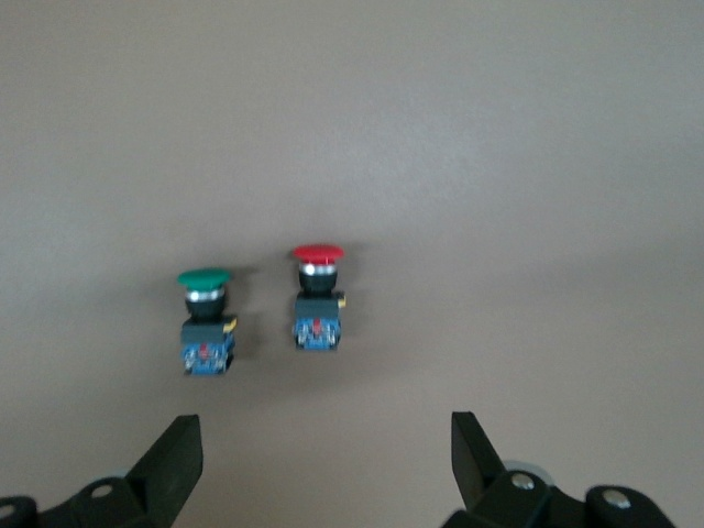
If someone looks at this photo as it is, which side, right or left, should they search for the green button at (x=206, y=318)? left
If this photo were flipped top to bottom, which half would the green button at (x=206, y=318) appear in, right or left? left
